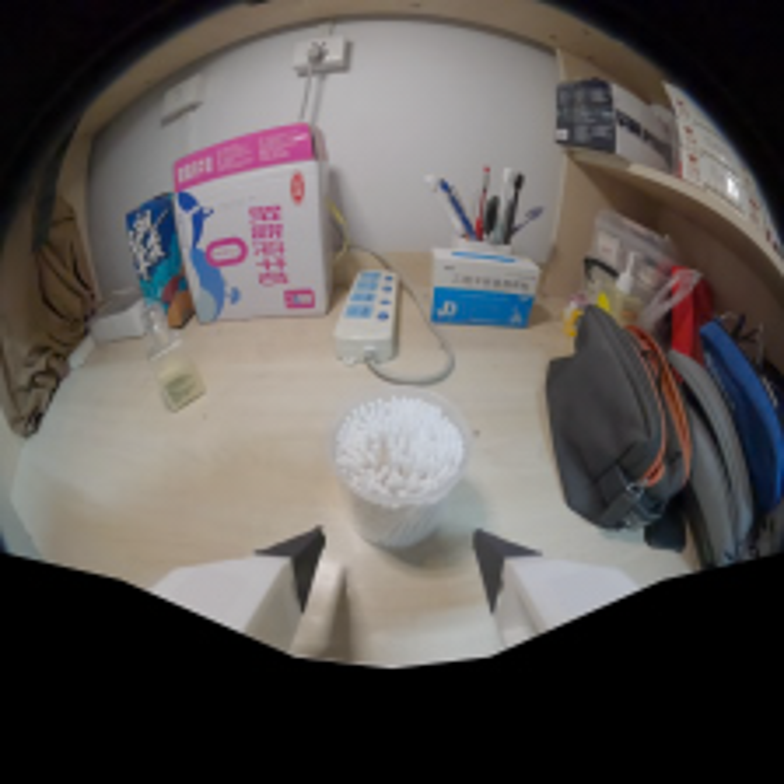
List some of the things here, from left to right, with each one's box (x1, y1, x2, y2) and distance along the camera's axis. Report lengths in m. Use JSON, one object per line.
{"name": "small glass bottle", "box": [144, 301, 206, 413], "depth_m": 0.269}
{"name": "pink and white box", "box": [175, 122, 332, 322], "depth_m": 0.320}
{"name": "cotton swab container", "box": [332, 388, 472, 550], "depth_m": 0.164}
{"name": "white power strip", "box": [332, 270, 399, 364], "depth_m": 0.342}
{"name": "blue and white box", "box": [430, 248, 539, 329], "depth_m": 0.376}
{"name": "dark gray pouch", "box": [546, 304, 690, 528], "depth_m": 0.181}
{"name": "small glass bottle", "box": [616, 252, 644, 326], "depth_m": 0.289}

